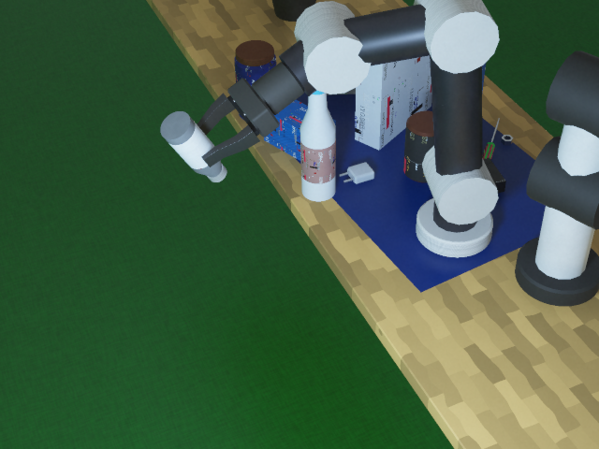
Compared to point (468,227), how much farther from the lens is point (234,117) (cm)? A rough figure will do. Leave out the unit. 32
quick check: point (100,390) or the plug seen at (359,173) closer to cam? plug seen at (359,173)
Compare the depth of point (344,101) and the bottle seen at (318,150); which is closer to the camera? bottle seen at (318,150)
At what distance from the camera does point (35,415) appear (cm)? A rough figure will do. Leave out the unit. 212
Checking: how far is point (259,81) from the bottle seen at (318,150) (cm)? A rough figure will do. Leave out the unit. 24
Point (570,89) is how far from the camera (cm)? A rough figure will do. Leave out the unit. 128
